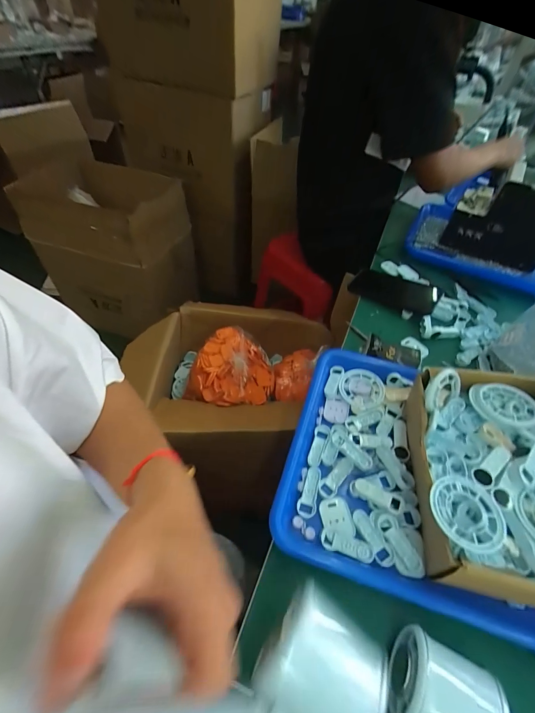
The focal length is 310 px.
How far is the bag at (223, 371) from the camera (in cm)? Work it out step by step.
Edge pixels: (188, 375), (274, 375)
Physical size ≈ 20.2 cm
Apparent size = 274 - 188 = 86 px
Depth = focal length × physical size / apparent size = 310 × 20.2 / 86 = 72.8 cm
